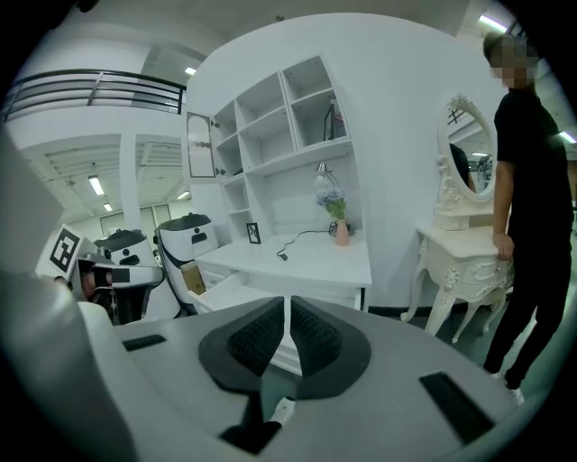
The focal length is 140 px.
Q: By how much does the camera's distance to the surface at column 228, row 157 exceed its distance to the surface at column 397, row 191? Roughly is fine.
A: Approx. 39 cm
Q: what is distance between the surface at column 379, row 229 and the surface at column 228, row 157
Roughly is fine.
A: Approx. 133 cm
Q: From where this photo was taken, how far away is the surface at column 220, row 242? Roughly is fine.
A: Approx. 164 cm
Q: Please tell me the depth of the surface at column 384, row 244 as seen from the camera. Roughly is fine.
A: Approx. 80 cm
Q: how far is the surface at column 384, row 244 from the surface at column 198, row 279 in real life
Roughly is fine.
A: Approx. 139 cm
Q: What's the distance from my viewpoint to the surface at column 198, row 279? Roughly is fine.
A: Approx. 93 cm
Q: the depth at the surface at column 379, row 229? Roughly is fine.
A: Approx. 79 cm
